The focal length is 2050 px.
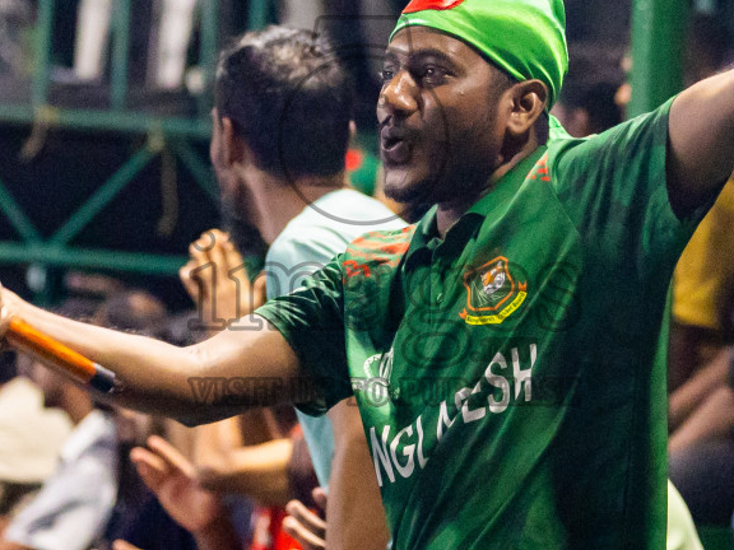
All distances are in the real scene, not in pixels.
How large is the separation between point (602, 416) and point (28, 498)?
5285mm

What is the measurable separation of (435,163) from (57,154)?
707cm

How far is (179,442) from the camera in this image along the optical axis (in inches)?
215

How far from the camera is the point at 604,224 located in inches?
102

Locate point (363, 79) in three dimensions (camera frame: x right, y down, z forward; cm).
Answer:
(-1, -31, 328)

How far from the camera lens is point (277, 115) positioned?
3.79 meters

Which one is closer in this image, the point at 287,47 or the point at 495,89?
the point at 495,89

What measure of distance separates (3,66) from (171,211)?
438 cm

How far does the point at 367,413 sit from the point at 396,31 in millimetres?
515

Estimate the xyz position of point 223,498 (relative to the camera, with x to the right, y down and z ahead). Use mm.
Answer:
(-367, 572, 5282)

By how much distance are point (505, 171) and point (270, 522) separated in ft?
7.30

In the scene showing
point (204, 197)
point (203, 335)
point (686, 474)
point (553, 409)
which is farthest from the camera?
point (204, 197)

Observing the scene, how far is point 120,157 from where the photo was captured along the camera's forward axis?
9693 millimetres

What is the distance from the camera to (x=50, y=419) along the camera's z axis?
7566 mm

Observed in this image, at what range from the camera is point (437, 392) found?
2.65 metres

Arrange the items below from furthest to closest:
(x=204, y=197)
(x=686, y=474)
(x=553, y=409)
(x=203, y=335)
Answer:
1. (x=204, y=197)
2. (x=686, y=474)
3. (x=203, y=335)
4. (x=553, y=409)

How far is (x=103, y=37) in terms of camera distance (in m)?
11.2

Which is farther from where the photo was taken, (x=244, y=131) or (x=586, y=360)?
(x=244, y=131)

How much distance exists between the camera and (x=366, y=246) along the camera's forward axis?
2907mm

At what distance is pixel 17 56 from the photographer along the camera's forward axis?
1263 centimetres

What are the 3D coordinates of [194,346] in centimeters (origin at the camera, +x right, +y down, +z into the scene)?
(-25, 10, 295)

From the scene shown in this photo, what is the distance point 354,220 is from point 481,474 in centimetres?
114

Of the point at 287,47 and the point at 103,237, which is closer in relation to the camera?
the point at 287,47
